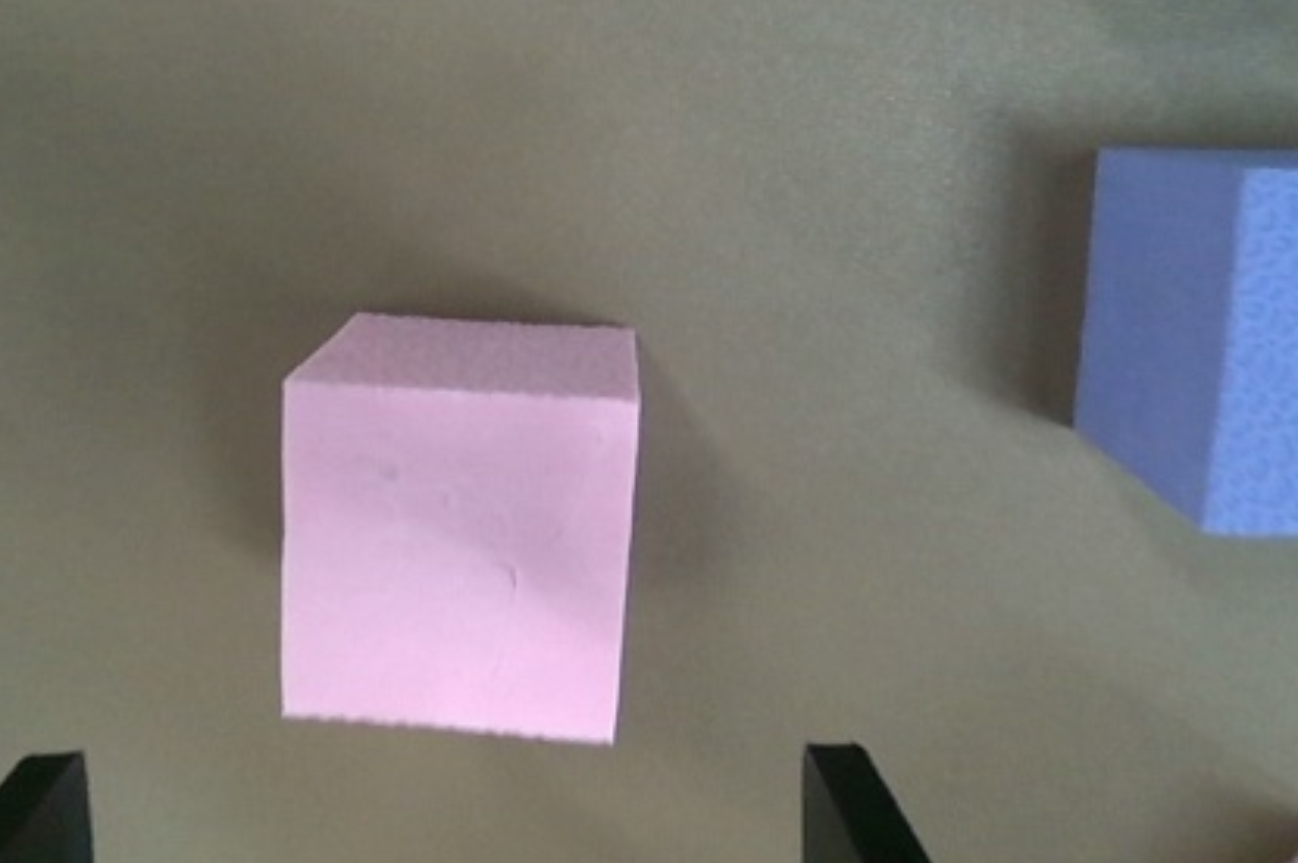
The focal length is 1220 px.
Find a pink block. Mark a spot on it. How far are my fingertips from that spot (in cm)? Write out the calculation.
Where the fingertips would meet: at (447, 770), depth ~ 16.4 cm
Pink block: at (461, 451), depth ~ 19.5 cm
Ahead = object depth - fingertip depth = 19.5 - 16.4 = 3.1 cm
Right of the fingertips ~ 0.0 cm
Down from the fingertips ~ -4.0 cm
Total distance = sqrt(ahead**2 + right**2 + down**2) = sqrt(3.1**2 + 0.0**2 + (-4.0)**2) = 5.1 cm
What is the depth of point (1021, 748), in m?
0.265
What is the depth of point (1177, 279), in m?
0.205
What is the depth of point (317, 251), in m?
0.252
